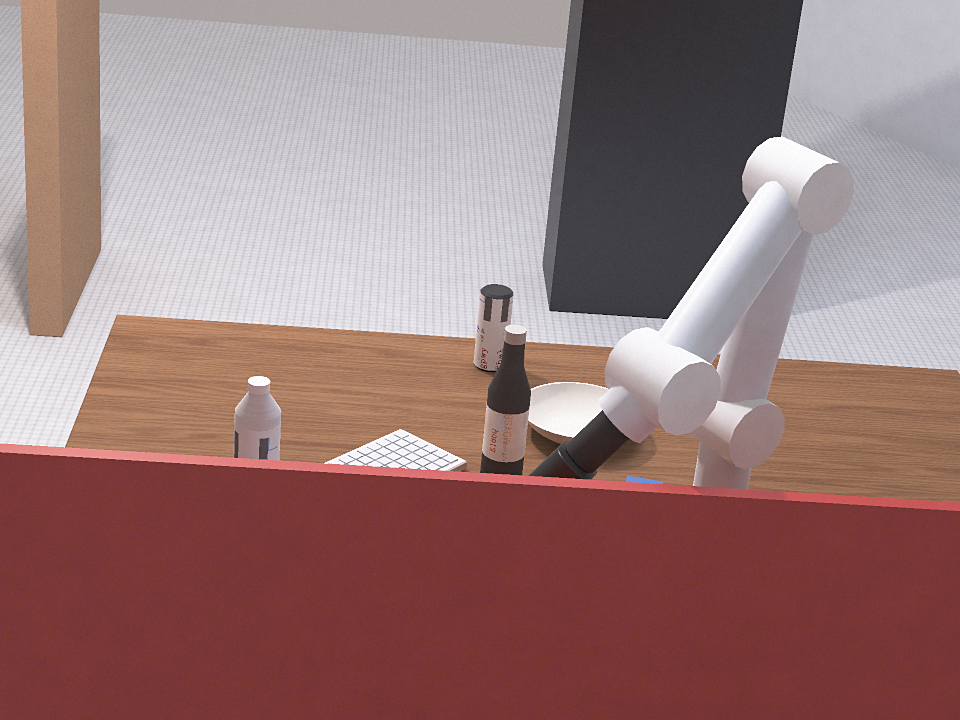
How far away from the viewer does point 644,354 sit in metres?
2.06

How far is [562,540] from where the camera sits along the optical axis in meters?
2.01

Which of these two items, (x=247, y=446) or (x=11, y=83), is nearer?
(x=247, y=446)

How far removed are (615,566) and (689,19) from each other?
2.51 meters

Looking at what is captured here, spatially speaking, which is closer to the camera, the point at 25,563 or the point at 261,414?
the point at 25,563

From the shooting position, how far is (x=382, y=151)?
5638 mm

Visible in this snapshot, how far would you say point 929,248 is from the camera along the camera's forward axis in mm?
5263

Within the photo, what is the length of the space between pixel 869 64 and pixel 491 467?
4.19 metres

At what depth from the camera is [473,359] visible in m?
2.86

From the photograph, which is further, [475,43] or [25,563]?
[475,43]

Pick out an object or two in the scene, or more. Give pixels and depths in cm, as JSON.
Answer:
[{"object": "can", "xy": [492, 325], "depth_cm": 278.0}]

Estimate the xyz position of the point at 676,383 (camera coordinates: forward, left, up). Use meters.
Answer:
(2.023, -0.225, -0.027)

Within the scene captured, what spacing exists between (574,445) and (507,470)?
0.38 m

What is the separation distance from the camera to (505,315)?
2778 mm

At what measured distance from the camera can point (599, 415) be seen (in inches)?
82.64

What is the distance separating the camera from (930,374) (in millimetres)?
2956

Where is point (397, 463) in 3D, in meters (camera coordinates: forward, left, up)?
(2.488, 0.116, -0.146)

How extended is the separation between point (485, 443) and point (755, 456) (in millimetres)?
395
